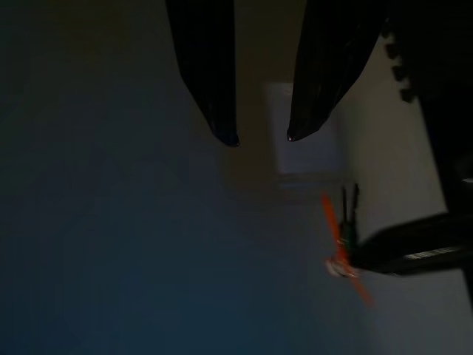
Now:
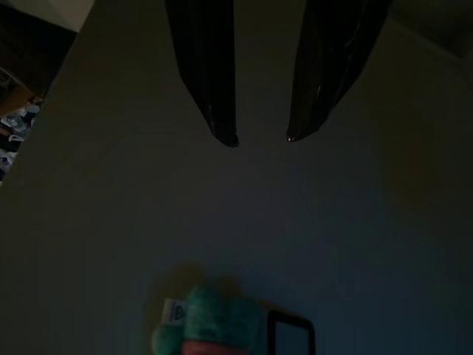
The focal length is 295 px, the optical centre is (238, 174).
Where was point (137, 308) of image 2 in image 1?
out of view
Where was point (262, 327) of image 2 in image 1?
out of view
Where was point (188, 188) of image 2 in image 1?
out of view
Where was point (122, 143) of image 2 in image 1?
out of view
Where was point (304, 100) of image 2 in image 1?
on the gripper
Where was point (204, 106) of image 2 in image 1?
on the gripper
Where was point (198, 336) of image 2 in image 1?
out of view
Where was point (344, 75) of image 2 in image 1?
on the gripper
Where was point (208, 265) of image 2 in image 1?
out of view
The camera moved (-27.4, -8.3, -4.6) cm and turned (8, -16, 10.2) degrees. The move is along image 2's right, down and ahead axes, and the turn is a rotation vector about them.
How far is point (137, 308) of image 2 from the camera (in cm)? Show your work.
Same point in image 1: out of view, so can't triangulate
Depth by eye ≈ 22.5 cm
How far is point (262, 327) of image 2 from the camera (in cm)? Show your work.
Same point in image 1: out of view, so can't triangulate
Depth by eye ≈ 23.8 cm
